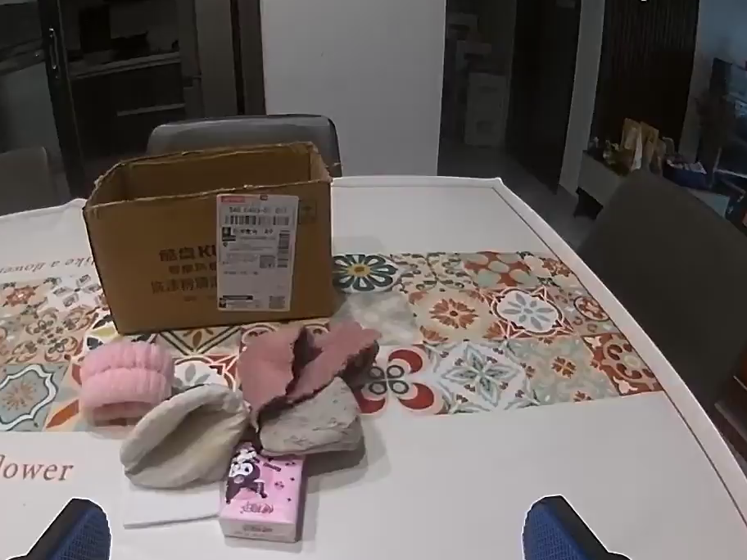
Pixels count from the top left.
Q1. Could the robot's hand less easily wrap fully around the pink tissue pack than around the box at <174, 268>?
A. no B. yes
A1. A.

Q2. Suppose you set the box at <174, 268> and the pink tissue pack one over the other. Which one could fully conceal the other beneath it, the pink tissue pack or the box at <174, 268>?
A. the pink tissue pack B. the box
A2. B.

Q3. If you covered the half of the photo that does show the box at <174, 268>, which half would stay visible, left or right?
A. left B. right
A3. B.

